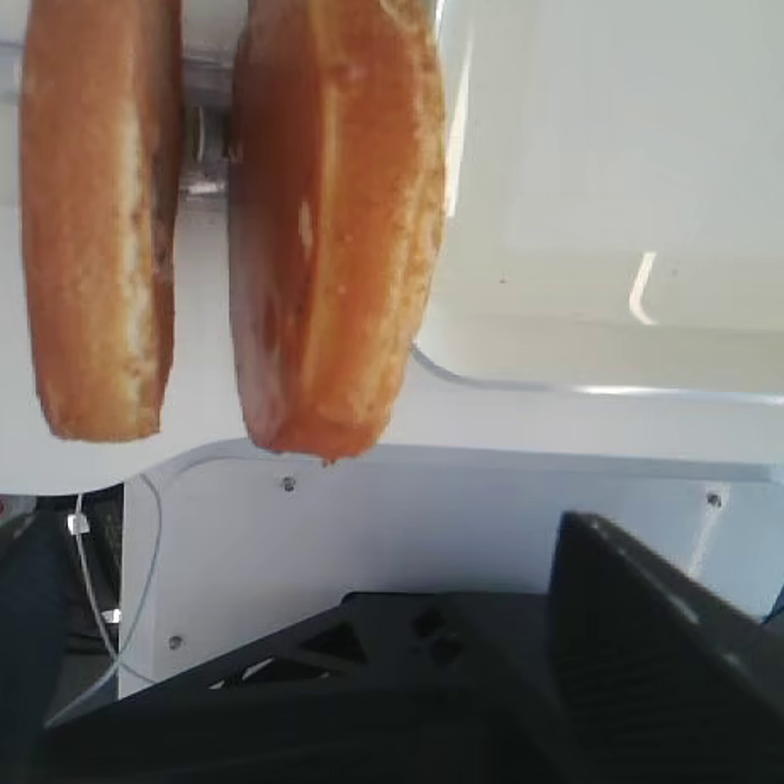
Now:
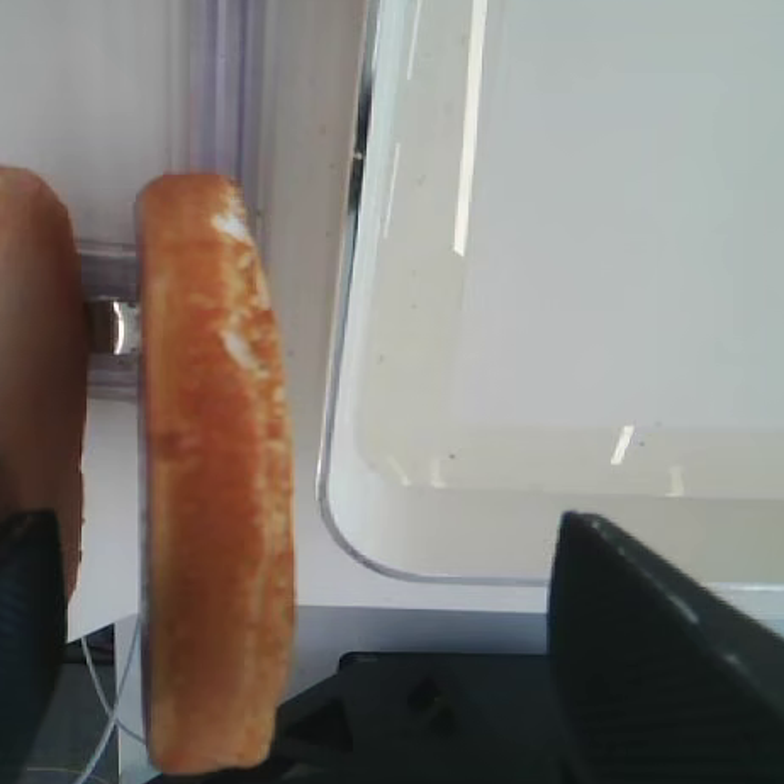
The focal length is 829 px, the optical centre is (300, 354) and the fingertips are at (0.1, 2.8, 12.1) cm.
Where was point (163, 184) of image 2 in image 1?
out of view
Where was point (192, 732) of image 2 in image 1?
[343, 356]
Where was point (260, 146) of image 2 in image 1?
out of view
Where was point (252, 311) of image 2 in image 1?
out of view
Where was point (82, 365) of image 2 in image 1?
[176, 169]
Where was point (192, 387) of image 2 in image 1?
[355, 32]
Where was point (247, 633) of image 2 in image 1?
[402, 243]
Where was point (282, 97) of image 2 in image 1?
out of view
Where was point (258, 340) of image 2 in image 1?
[406, 4]
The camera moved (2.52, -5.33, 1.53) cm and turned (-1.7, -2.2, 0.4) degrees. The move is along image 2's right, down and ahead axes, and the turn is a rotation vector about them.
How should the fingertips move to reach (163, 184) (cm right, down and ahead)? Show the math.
Match in image 1: out of view, so can't triangulate
Estimated depth ≈ 13.2 cm
Right of the camera = (x - centre x) × depth / focal length = (163 - 300) × 13.2 / 829 = -2.2 cm
Down from the camera = (y - centre y) × depth / focal length = (184 - 354) × 13.2 / 829 = -2.7 cm
From the fingertips = (right, down, depth) - fingertips = (-2.2, -2.7, 13.2) - (0.1, 2.8, 12.1) = (-2.3, -5.5, 1.1) cm
Between the fingers? no
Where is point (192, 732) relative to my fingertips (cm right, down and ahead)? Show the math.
Match in image 1: (343, 356)
Lens distortion: small
Corrected for the turn = (343, 356) rotated by (1.7, 2.2, -0.4) degrees = (375, 331)
Parallax in y = 331 - 732 = -401 px
Pixels from centre = 331 - 354 = -23 px
Depth = (focal length × move down - pixels from centre × move ahead) / parallax = (829 × (-5.33) - (-23) × 1.53) / (-401) = (-4418.57 - (-35.19)) / (-401) = -4383.38 / (-401) = 10.9 cm
Right of the camera = (x - centre x) × depth / focal length = (192 - 300) × 10.9 / 829 = -1.4 cm
Down from the camera = (y - centre y) × depth / focal length = (732 - 354) × 10.9 / 829 = 5.0 cm
From the fingertips = (right, down, depth) - fingertips = (-1.4, 5.0, 10.9) - (0.1, 2.8, 12.1) = (-1.5, 2.2, -1.2) cm
Between the fingers? maybe
